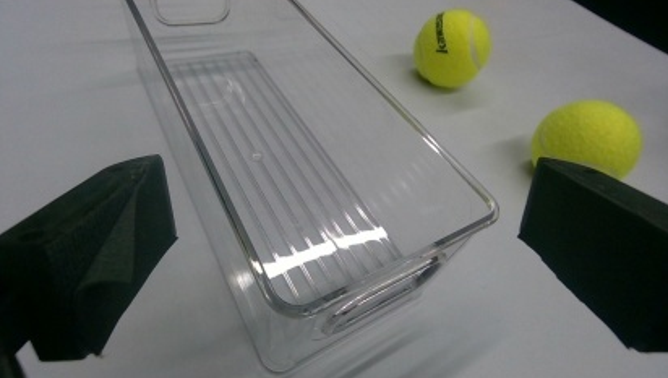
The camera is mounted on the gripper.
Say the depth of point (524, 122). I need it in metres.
0.33 m
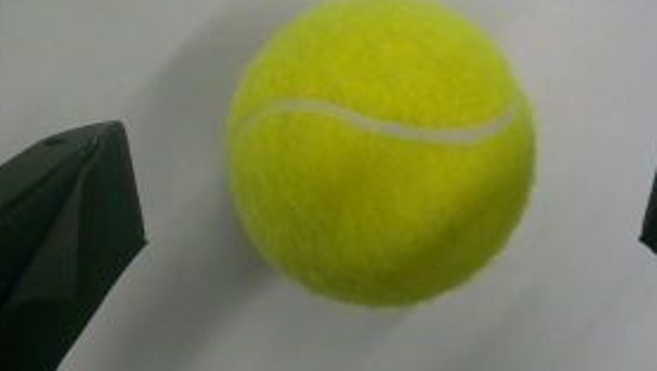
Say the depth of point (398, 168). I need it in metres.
0.08 m
